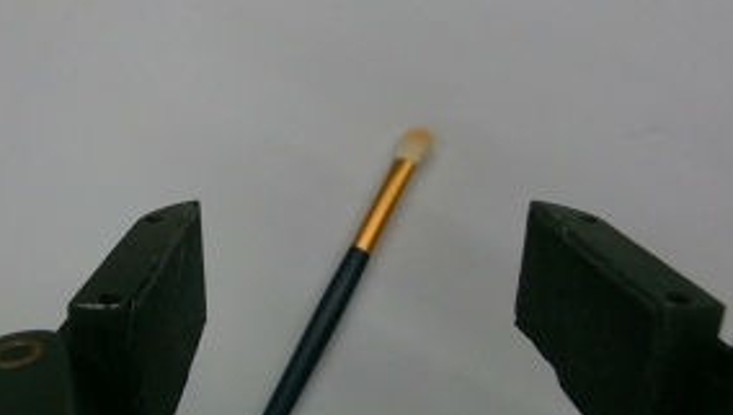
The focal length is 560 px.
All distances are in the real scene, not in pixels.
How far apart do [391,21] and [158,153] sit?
9.8 cm

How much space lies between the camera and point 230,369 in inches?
6.27

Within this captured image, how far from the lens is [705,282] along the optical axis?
0.184 meters

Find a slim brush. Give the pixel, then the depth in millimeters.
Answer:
(323, 310), 167 millimeters

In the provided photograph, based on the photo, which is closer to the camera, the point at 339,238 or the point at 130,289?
the point at 130,289

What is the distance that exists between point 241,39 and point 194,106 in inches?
1.28

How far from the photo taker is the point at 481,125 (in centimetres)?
19.9

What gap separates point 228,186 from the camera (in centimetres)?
18.0

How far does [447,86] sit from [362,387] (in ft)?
0.354

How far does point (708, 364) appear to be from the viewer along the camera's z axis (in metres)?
0.073

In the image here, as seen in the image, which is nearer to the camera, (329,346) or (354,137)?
(329,346)

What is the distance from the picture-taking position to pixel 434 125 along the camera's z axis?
197 millimetres

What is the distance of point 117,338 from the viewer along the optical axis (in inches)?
2.54

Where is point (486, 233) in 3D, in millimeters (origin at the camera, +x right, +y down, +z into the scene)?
(38, 8, 183)

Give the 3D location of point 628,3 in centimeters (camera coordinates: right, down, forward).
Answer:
(10.0, -7.9, 22.6)

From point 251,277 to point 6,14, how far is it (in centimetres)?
14.0

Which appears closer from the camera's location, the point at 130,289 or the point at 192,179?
the point at 130,289

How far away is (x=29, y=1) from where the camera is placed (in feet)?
0.658
